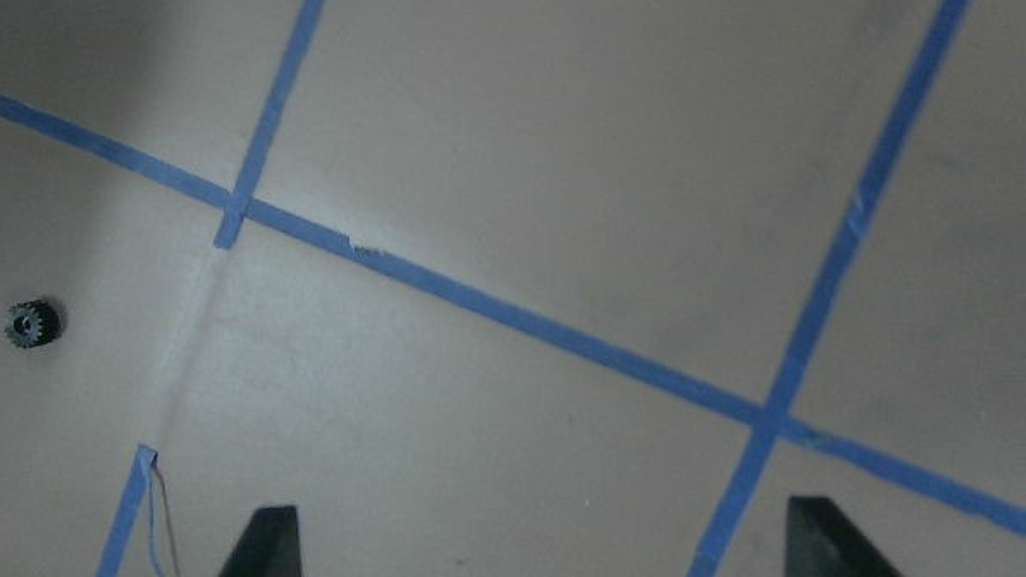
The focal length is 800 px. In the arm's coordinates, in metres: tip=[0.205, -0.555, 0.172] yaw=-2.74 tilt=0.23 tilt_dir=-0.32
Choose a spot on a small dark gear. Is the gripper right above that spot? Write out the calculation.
Small dark gear: at (33, 326)
Spot straight below the gripper: (584, 386)
Error right in the picture ≈ -0.257 m
Error up in the picture ≈ 0.028 m
Picture right, in the arm's axes = (cos(yaw), sin(yaw)) = (cos(-2.74), sin(-2.74)) = (-0.920, -0.391)
Picture up, in the arm's axes = (-sin(yaw), cos(yaw)) = (0.391, -0.920)
Move = error right × picture right + error up × picture up = -0.257 × (-0.920, -0.391) + 0.028 × (0.391, -0.920) = (0.247, 0.075) m
Target = tip + move = (0.205, -0.555) + (0.247, 0.075) = (0.452, -0.480) m
Length of the move = √(0.247² + 0.075²) = 0.258 m
Lined up (within 0.02 m)? 0.258 ≥ 0.02, so no
